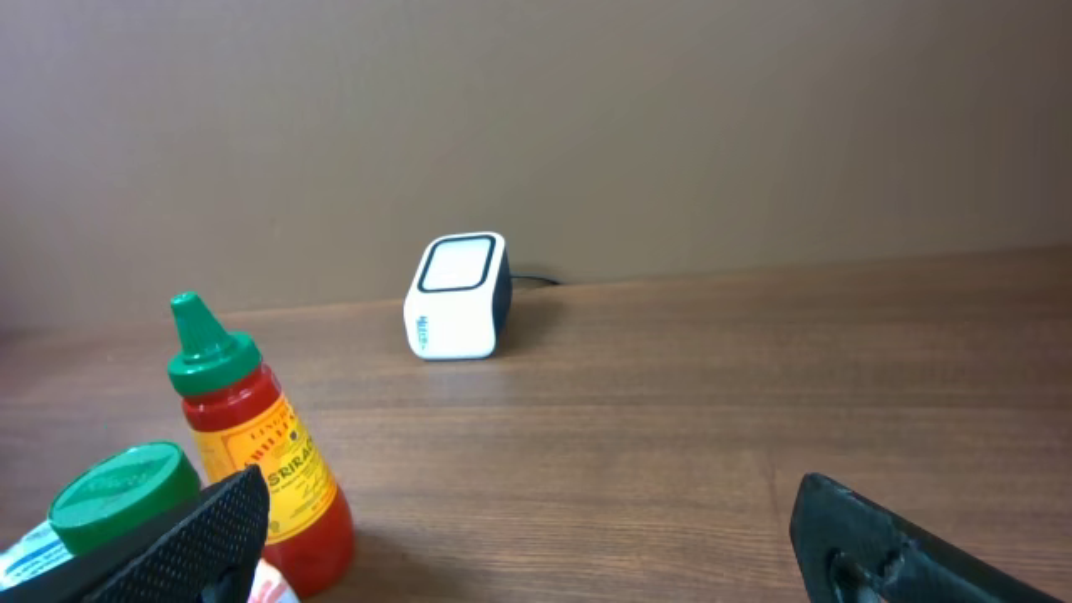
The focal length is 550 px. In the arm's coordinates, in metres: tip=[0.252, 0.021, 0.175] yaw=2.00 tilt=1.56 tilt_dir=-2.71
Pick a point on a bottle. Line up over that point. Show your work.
Bottle: pixel (243, 421)
Where the gripper would land: below the image
Error right in the image ≈ -0.152 m
Error up in the image ≈ 0.141 m
Image right, in the arm's axes = (cos(yaw), sin(yaw)) = (cos(2.00), sin(2.00)) = (-0.416, 0.909)
Image up, in the arm's axes = (-sin(yaw), cos(yaw)) = (-0.909, -0.416)
Move = error right * image right + error up * image up = -0.152 * (-0.416, 0.909) + 0.141 * (-0.909, -0.416) = (-0.065, -0.197) m
New position = tip + move = (0.252, 0.021) + (-0.065, -0.197) = (0.187, -0.176) m
Length of the move = sqrt((-0.065)^2 + (-0.197)^2) = 0.207 m
Already lined up (within 0.02 m)? 0.207 >= 0.02, so no
